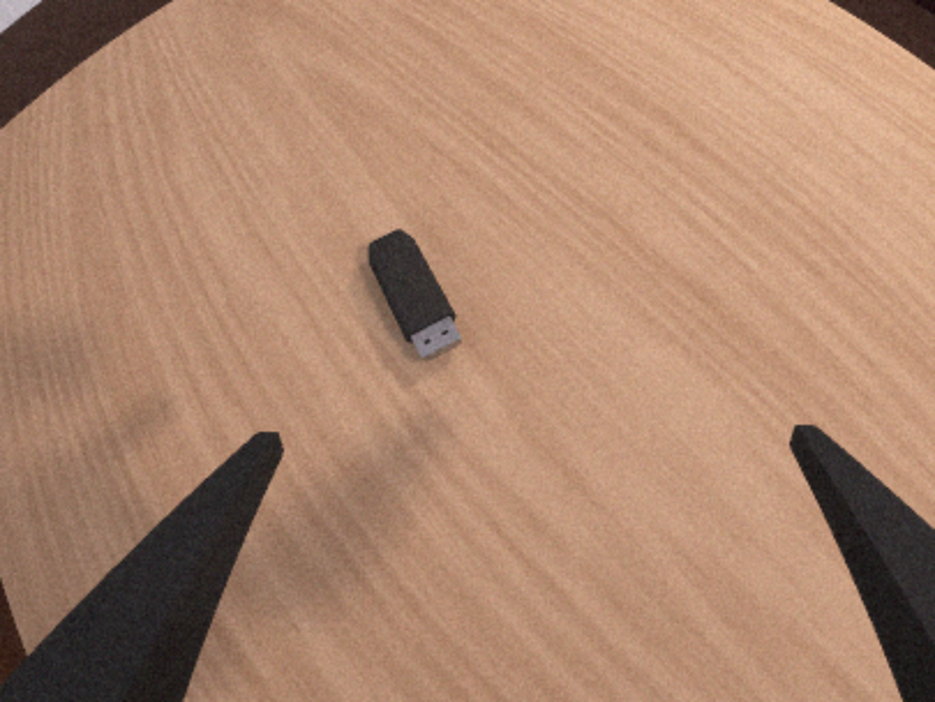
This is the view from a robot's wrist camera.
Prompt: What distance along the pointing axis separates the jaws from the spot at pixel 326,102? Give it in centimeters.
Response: 18.9cm.

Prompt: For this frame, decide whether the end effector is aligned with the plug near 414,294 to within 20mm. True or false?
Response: False.

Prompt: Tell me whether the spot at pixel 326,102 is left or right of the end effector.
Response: Left.

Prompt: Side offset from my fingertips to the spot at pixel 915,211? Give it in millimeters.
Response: 160mm right.

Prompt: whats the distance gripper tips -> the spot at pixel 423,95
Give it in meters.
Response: 0.196m.

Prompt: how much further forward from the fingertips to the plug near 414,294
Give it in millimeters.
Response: 93mm.

